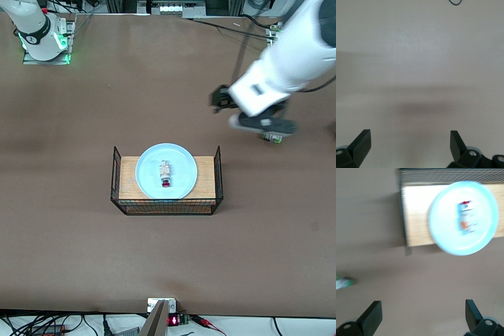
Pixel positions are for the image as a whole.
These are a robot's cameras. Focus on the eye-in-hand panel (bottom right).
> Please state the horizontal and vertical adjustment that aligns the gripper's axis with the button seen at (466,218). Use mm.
93 right; 124 up
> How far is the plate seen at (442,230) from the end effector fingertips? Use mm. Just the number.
228
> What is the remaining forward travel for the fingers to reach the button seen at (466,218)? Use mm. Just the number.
202
